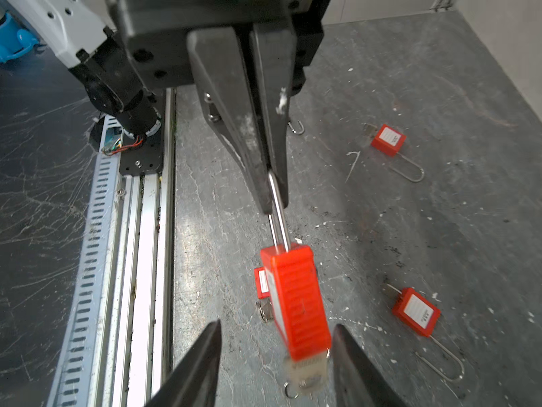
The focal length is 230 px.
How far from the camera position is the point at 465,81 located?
1.550 feet

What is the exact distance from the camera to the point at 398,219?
365 mm

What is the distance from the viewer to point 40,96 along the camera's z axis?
48.1 centimetres

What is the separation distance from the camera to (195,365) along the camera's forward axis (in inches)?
2.75

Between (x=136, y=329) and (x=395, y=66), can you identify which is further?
(x=395, y=66)

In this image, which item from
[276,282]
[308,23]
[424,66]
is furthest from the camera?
[424,66]

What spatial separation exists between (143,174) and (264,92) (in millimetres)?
371

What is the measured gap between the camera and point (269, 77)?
107mm

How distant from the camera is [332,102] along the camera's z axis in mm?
462

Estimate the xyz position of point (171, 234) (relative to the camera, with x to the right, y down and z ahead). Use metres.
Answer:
(-0.160, 0.047, 0.373)

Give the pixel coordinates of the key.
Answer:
(305, 373)

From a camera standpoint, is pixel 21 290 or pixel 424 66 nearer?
pixel 21 290

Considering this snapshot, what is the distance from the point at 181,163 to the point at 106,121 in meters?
0.185

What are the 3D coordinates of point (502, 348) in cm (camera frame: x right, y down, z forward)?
(30.7, 18.0, 29.6)

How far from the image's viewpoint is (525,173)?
0.389m

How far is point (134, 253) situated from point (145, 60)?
0.322 meters

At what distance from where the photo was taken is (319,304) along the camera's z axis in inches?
4.21

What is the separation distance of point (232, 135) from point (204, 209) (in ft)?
0.942
